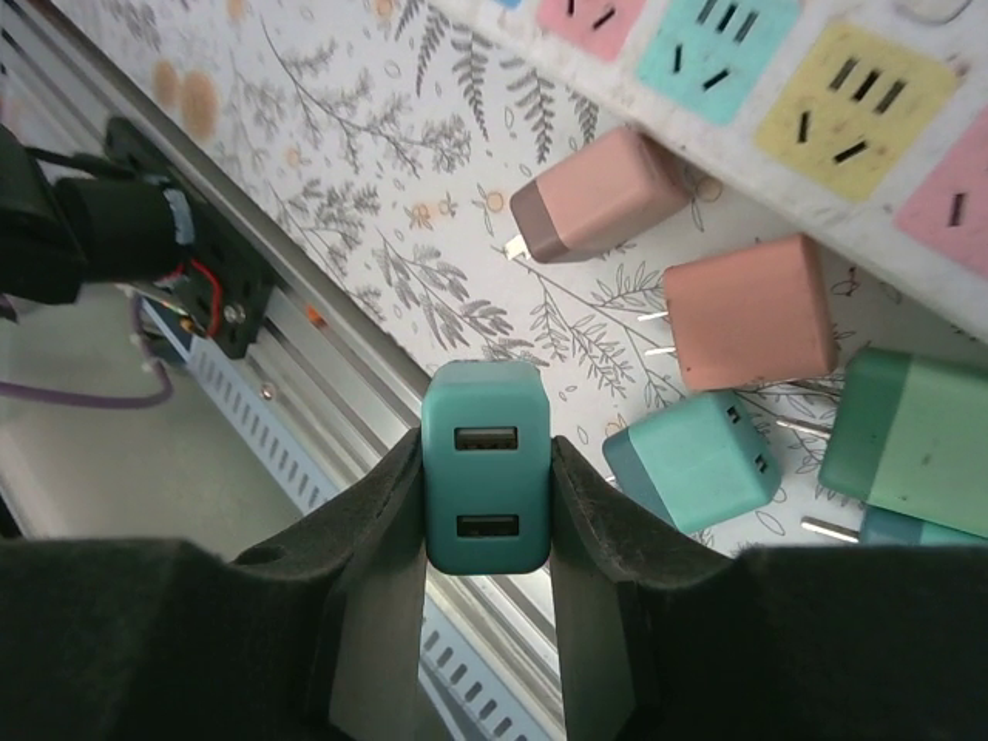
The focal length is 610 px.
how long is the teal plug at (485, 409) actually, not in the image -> around 4cm
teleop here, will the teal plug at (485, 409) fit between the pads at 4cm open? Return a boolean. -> true
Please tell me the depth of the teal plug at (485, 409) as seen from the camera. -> around 12cm
